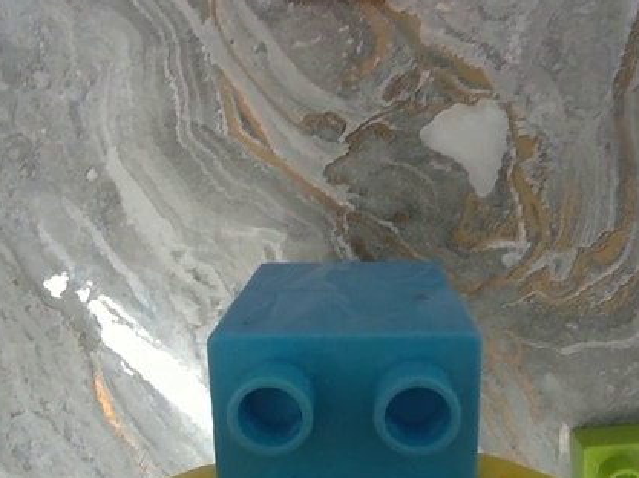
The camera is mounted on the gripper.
### Is the spot at (394, 454) set back farther from the camera than the spot at (135, 175)? Return JSON.
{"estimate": false}

### How far away does the spot at (311, 340) sit from the point where this was shot, in cm? Return JSON.
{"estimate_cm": 6.9}

### distance the spot at (368, 58) and the spot at (394, 454)
Use cm. Return JSON.
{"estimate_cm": 9.3}

### How far from the camera would you say the spot at (36, 297) is, in cm? Return JSON.
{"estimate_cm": 15.1}

### I want to know how far the spot at (622, 192) is from the camera. Use cm. Return JSON.
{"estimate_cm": 13.7}

### The spot at (123, 212) — depth, in cm? Return JSON.
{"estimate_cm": 14.6}

